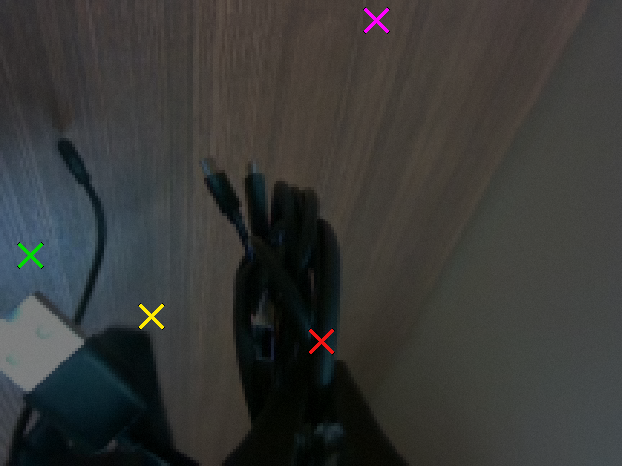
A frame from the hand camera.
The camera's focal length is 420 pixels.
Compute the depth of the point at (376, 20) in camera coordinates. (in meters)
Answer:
Around 0.264 meters.
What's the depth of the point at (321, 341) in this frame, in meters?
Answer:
The depth is 0.087 meters.
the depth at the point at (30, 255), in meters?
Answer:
It's 0.235 meters away.
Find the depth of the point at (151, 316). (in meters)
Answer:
Looks like 0.322 meters.
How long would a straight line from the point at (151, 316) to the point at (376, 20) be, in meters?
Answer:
~0.263 meters
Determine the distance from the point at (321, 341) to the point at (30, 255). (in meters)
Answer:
I'd say 0.216 meters.
